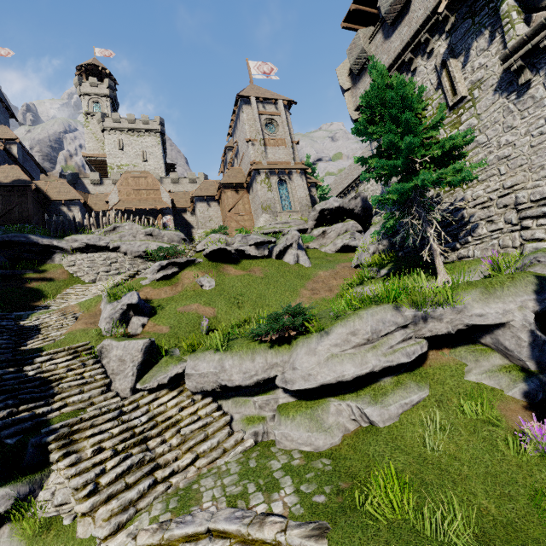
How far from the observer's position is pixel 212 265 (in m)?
17.7

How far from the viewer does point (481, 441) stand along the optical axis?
201 inches

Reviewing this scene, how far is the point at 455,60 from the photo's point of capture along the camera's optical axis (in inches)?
477

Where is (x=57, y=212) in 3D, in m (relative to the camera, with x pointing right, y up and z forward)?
(-22.29, 6.31, 28.25)

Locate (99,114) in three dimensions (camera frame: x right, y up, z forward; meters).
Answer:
(-32.25, 29.40, 50.72)

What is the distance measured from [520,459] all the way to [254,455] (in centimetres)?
536

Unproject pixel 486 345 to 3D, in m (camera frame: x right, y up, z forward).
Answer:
(5.19, -1.75, 6.63)

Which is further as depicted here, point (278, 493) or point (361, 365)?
point (361, 365)

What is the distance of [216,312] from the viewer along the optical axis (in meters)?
13.8

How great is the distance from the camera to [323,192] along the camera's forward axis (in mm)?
37188

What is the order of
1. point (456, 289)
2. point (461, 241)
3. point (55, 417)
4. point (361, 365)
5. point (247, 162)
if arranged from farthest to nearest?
1. point (247, 162)
2. point (461, 241)
3. point (55, 417)
4. point (456, 289)
5. point (361, 365)

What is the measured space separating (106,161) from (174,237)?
41.5 m

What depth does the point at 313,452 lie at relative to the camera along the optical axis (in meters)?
6.47

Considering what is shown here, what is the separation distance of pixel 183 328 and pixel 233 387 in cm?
514

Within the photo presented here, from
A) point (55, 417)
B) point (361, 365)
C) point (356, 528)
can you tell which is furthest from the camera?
point (55, 417)

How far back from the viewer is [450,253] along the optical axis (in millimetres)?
12664

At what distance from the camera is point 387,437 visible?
5.72 metres

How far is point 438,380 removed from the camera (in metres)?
6.50

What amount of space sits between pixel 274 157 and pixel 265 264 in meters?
17.5

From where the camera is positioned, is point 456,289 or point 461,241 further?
point 461,241

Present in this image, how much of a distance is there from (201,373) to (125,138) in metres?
58.4

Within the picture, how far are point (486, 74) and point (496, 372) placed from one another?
39.4 feet

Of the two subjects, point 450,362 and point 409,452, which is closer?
point 409,452
